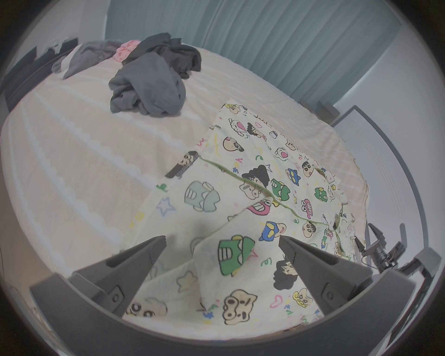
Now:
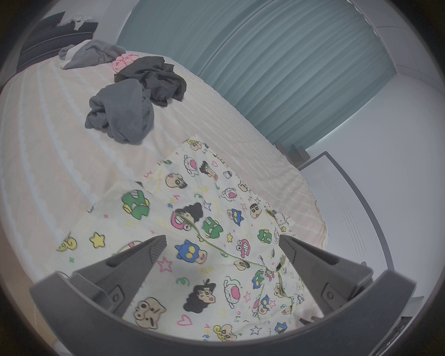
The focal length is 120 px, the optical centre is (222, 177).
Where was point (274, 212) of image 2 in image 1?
[324, 170]
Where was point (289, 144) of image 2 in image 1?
[314, 101]
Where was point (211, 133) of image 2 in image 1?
[242, 96]
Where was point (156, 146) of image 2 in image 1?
[198, 113]
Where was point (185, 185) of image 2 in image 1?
[242, 148]
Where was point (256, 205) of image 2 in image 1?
[307, 163]
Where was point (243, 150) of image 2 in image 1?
[277, 111]
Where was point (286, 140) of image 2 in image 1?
[311, 98]
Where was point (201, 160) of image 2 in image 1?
[245, 122]
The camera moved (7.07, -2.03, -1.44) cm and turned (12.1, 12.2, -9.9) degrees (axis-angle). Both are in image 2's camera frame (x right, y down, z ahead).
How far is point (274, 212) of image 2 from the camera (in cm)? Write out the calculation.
In image 1: (324, 170)
Lens distortion: too large to triangulate
Estimated depth ≈ 39.5 cm
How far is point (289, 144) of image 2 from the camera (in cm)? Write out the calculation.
In image 1: (314, 101)
Lens distortion: too large to triangulate
Estimated depth ≈ 152.4 cm
